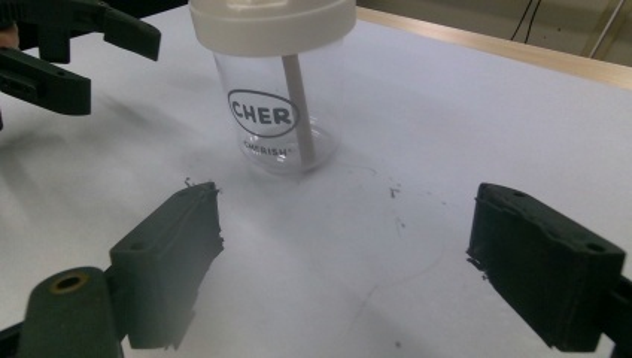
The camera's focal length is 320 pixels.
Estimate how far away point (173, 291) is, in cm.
7.1
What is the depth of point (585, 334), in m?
0.067
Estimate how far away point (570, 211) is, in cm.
18.0
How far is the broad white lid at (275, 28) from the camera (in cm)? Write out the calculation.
True size: about 7.5 cm
Endpoints: (194, 28), (352, 28)
Size in pixels = 352 - 194 = 158 px
Depth = focal length * true size / size in pixels = 320 * 7.5 / 158 = 15.2 cm
